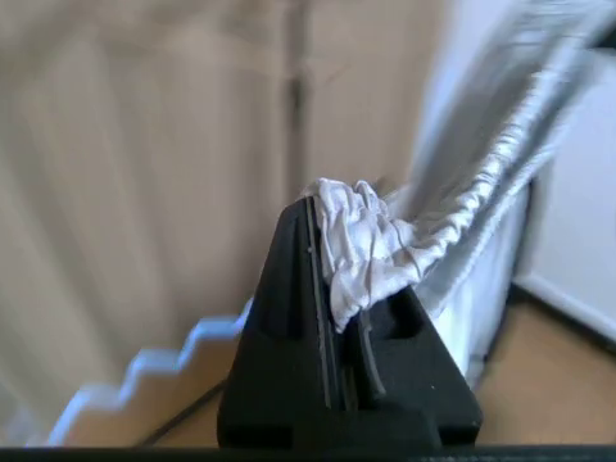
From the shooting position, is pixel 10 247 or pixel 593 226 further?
pixel 593 226

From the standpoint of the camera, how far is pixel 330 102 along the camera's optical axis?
1.104 m

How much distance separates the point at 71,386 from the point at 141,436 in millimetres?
216

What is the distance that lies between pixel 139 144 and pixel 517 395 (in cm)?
113.0

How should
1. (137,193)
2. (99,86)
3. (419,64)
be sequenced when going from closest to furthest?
(99,86), (137,193), (419,64)

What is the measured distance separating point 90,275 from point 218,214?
318mm

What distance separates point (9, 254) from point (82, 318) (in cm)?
22.4

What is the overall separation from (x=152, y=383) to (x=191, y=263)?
36.4 centimetres

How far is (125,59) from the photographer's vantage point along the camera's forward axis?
0.718 metres

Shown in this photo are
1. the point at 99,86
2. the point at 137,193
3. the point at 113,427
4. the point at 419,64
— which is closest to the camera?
the point at 99,86

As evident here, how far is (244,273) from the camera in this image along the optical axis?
1203mm

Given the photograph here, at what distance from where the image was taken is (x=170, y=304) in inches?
42.23

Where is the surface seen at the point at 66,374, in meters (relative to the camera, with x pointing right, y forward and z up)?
(-0.583, 0.983, -0.345)

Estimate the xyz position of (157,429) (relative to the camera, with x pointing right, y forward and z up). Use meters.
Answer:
(-0.376, 1.026, -0.494)

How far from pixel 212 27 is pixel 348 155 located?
0.591 metres

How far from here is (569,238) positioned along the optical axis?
1.253 m

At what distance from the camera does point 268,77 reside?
0.933 m

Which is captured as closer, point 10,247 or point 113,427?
point 10,247

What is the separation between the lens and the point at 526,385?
1.161 metres

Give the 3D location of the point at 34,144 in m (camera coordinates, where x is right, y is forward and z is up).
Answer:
(-0.474, 0.704, 0.150)

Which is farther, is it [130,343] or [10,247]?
[130,343]

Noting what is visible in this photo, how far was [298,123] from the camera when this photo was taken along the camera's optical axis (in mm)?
1064

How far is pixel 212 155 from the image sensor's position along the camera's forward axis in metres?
0.929
